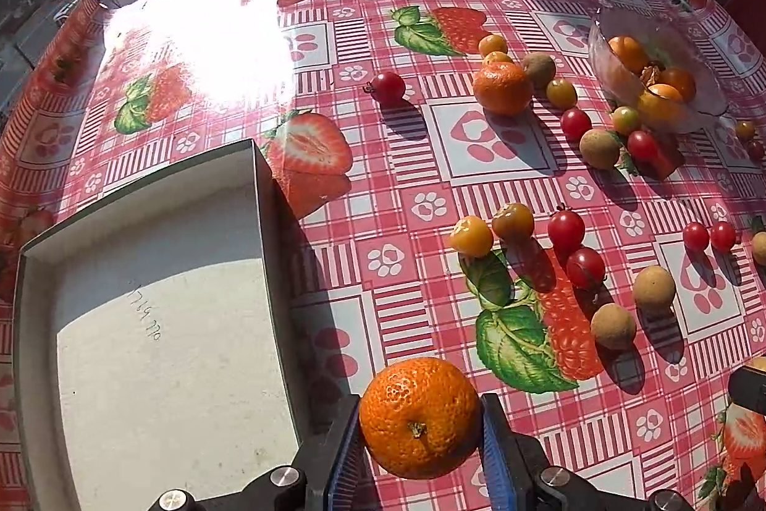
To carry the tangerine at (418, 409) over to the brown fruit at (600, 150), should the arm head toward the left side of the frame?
no
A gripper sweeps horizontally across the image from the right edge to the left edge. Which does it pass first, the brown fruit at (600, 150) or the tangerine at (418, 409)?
the brown fruit
